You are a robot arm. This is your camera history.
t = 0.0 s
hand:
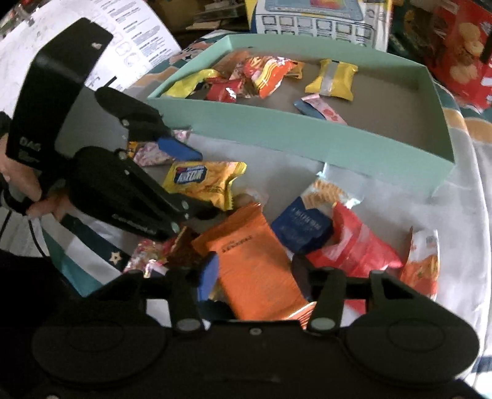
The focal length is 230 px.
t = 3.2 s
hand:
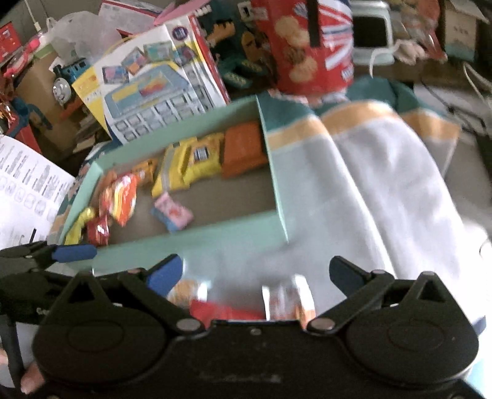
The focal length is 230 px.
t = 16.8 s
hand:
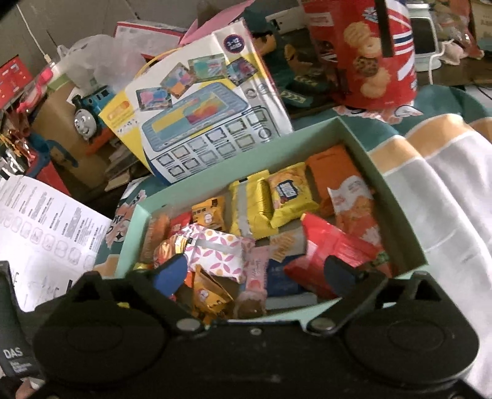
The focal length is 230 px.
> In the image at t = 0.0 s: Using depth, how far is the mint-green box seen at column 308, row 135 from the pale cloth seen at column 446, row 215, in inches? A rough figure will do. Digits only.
7
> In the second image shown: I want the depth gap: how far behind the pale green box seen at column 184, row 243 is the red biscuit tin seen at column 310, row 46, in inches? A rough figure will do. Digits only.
3
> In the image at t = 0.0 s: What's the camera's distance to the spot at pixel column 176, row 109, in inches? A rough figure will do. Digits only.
11
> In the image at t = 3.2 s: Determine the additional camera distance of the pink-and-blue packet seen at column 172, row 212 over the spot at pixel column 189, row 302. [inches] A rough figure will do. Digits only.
3
